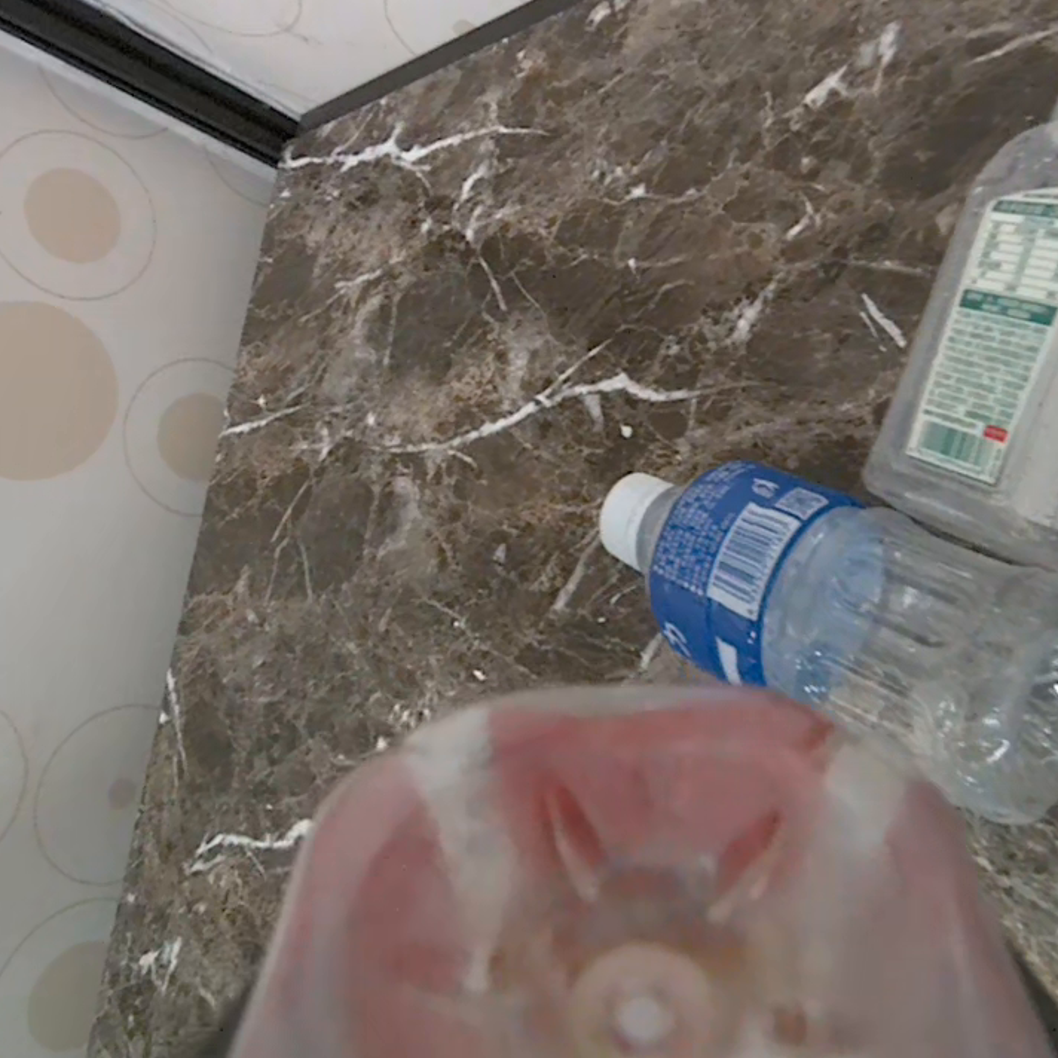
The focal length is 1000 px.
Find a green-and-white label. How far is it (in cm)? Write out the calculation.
Location: (1036, 231)
Opposite edges: (942, 468), (1054, 189)
Size in the image = sqrt((1054 - 942)^2 + (468 - 189)^2) = 301 px
Real size: about 7.4 cm
Distance from the camera = focal length * real size / size in the image = 1000 * 7.4 / 301 = 24.6 cm
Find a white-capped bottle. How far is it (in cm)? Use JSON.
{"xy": [1017, 440], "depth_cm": 24.7}
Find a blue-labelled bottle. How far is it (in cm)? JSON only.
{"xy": [818, 602], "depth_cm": 27.2}
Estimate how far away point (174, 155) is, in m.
0.709
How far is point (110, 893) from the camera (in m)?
0.635
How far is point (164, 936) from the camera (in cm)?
54.1
